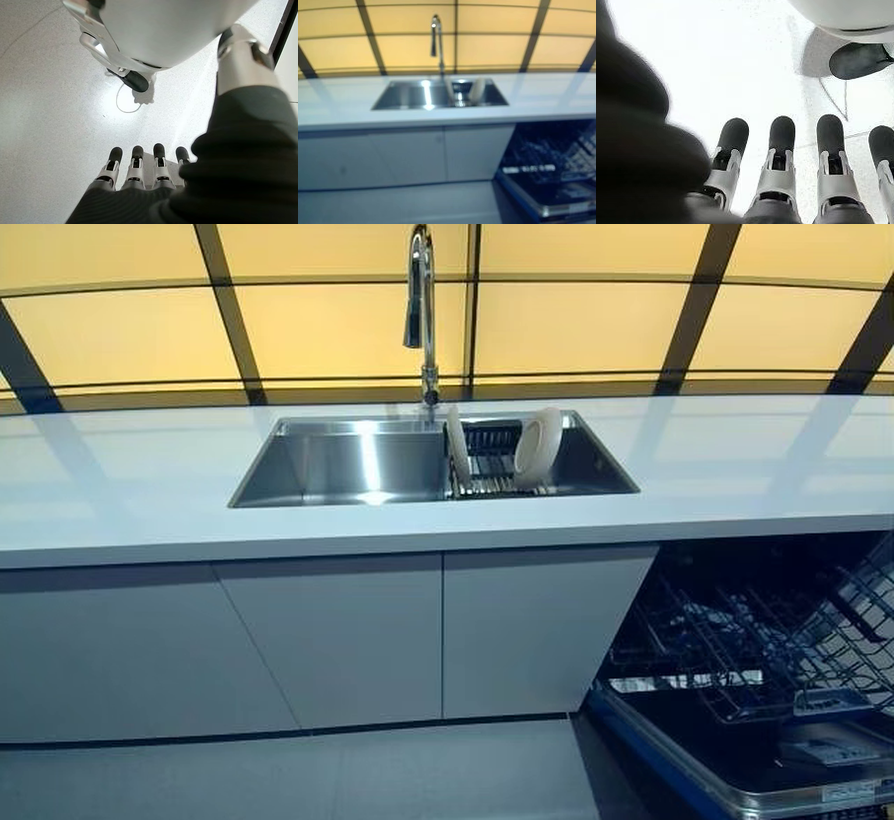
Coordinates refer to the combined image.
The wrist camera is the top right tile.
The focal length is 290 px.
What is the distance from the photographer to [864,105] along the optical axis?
1.715 ft

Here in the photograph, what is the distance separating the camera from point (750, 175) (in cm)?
61.6

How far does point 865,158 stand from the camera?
0.533 metres

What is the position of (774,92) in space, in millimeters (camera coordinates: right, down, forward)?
(58, -39, 583)

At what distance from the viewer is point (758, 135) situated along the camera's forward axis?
60.3cm

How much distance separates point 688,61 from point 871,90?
0.370m

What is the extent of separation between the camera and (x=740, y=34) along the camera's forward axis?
23.33 inches

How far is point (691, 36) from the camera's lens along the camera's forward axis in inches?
24.66

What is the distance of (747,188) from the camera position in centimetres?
62.0

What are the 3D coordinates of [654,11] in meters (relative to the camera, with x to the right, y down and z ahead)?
(-0.183, -0.206, 0.644)

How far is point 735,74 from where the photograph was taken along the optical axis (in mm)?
605

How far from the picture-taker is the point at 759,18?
1.892ft

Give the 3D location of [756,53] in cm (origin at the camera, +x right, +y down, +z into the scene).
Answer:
(2.3, -11.4, 58.7)

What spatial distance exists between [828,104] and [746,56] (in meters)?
0.187

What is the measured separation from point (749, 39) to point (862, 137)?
0.290 meters

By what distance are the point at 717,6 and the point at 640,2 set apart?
169 mm
